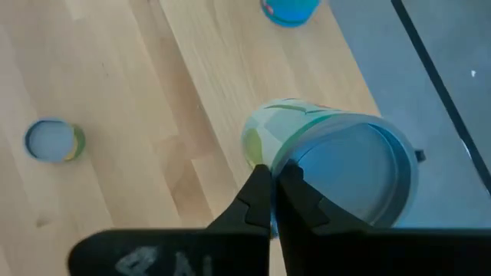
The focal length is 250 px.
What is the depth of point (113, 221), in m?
0.373
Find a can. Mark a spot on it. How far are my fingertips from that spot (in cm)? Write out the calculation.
Where the fingertips would meet: at (268, 178), depth: about 10.9 cm
Can: at (54, 137), depth: about 35.1 cm
Forward = object depth - fingertip depth = 35.1 - 10.9 = 24.2 cm
Right of the fingertips: about -28.4 cm
Down from the fingertips: about -1.7 cm
Straight-line distance = sqrt(forward^2 + right^2 + down^2) = sqrt(24.2^2 + (-28.4)^2 + (-1.7)^2) = 37.4 cm
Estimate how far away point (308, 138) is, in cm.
10.2
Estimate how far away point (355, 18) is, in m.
1.479
